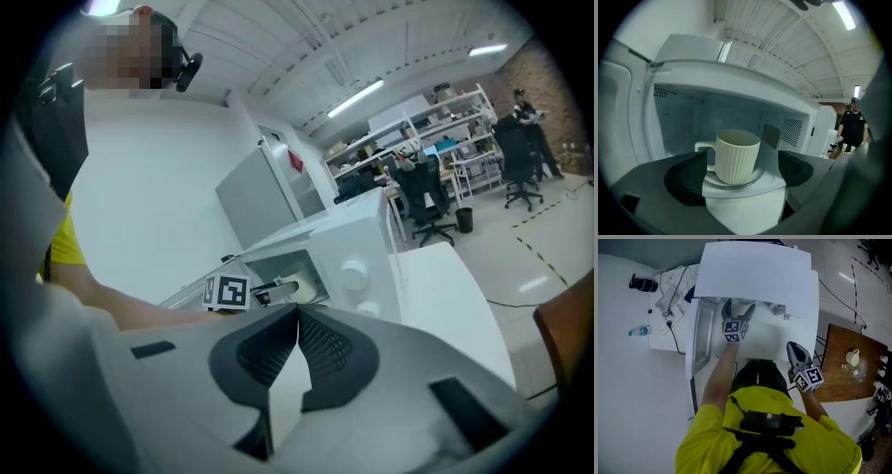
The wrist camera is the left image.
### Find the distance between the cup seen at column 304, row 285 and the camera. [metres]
0.369 metres

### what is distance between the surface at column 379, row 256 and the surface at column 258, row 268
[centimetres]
39.6 centimetres

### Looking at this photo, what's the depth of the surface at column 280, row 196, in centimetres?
72.8 centimetres

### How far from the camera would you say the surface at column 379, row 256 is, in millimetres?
153 millimetres

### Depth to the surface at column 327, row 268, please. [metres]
0.207 metres

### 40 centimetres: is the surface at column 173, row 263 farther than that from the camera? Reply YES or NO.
YES

